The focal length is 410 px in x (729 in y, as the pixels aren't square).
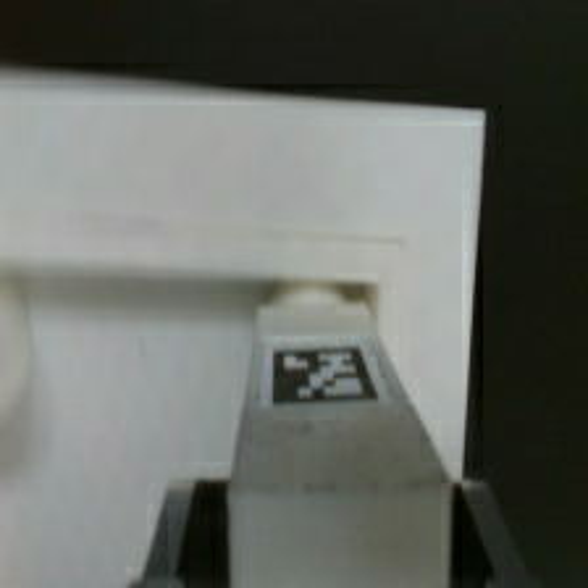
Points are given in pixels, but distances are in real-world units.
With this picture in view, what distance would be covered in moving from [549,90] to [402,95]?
0.049m

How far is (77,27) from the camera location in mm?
135

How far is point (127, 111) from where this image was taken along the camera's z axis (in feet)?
0.380

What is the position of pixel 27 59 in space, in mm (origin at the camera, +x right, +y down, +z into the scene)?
(-89, -42, 136)

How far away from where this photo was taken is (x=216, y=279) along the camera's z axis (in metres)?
0.144

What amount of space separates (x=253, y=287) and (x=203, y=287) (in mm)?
17

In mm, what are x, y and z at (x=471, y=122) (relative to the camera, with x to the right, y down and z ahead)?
(48, -26, 115)

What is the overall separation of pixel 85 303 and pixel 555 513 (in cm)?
18.0

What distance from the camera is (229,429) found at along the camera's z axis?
15.3 cm

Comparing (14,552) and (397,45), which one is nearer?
(397,45)

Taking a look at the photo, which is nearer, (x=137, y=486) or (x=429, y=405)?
(x=429, y=405)

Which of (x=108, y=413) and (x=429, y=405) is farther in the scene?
(x=108, y=413)

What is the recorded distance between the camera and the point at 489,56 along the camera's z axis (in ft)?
0.453

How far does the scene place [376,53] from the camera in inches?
5.42

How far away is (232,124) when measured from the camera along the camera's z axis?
0.380ft

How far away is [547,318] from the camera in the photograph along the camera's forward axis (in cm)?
15.0

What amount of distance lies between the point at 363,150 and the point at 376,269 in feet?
0.065

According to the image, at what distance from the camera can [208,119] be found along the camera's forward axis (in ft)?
0.380

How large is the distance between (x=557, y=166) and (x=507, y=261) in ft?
0.079

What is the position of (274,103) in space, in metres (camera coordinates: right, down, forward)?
(-0.007, -0.029, 0.115)
